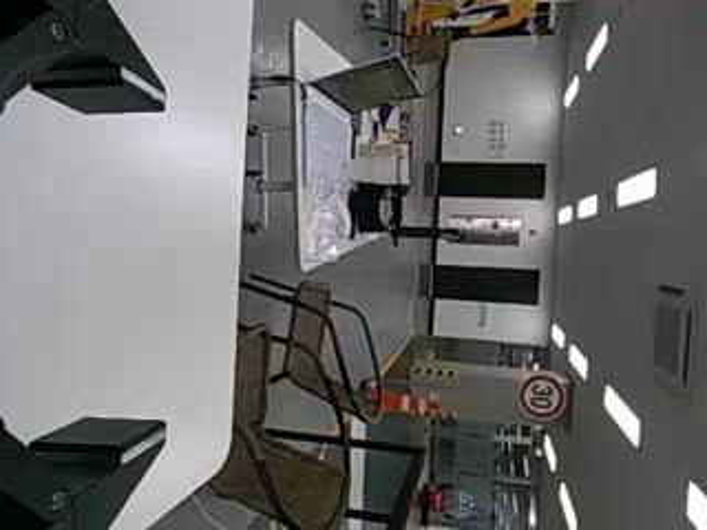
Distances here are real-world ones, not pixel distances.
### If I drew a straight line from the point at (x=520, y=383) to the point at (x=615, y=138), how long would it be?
Approximately 158.1in

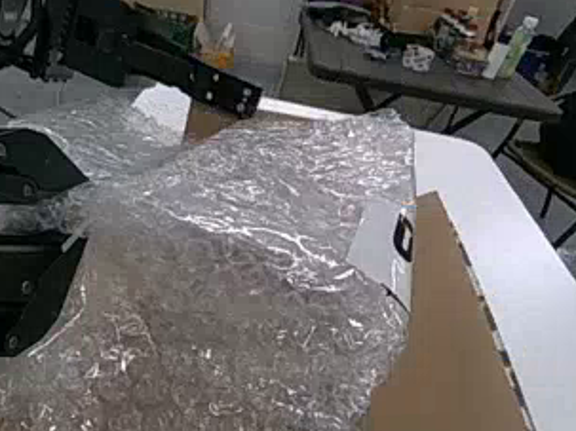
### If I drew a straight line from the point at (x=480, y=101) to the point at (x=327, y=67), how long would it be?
Approximately 17.4in

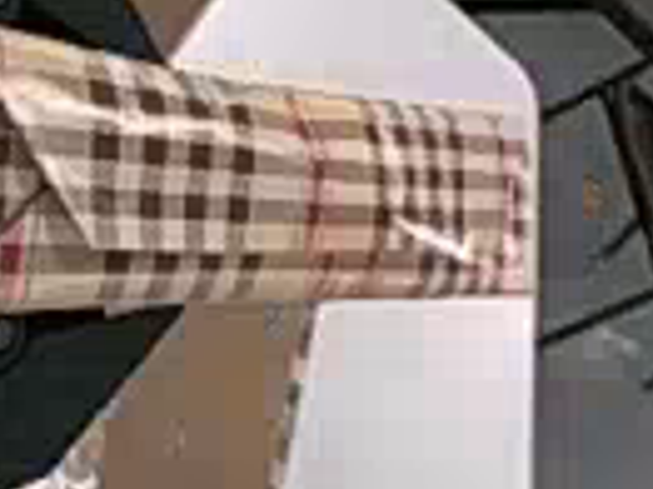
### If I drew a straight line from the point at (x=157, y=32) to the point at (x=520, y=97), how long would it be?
Approximately 19.7in

